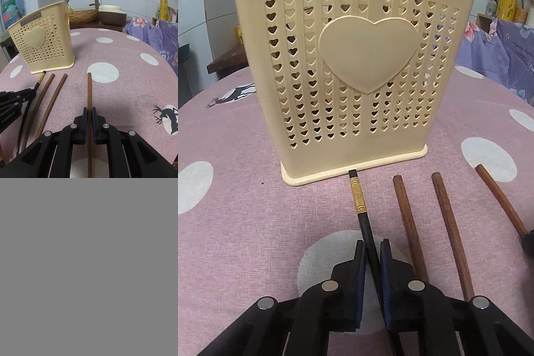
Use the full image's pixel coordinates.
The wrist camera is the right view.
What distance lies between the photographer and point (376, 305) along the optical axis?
0.105 meters

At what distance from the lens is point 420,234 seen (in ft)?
0.446

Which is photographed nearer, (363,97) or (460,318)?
(460,318)

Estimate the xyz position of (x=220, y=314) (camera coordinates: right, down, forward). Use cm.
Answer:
(-9.3, 8.7, 9.4)

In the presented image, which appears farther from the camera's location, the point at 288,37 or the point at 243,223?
the point at 243,223

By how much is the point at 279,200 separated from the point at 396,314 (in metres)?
0.123

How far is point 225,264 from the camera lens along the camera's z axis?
11.8 cm

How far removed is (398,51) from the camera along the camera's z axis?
10.3cm

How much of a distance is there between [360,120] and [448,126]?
0.452ft

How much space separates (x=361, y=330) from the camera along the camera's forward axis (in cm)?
9.5

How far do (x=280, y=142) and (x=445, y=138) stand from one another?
166 mm

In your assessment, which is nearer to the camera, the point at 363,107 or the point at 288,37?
the point at 288,37

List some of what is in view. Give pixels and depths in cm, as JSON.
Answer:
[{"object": "cream holder", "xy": [359, 78], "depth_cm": 11.2}, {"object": "black chopstick", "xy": [364, 217], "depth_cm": 14.1}]

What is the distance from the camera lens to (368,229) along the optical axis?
13.6 cm

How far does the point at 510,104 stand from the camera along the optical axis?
0.298 m

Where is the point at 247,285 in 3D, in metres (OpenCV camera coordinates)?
(-0.073, 0.068, 0.110)

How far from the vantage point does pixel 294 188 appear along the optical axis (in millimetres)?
163

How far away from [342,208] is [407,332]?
0.315 ft
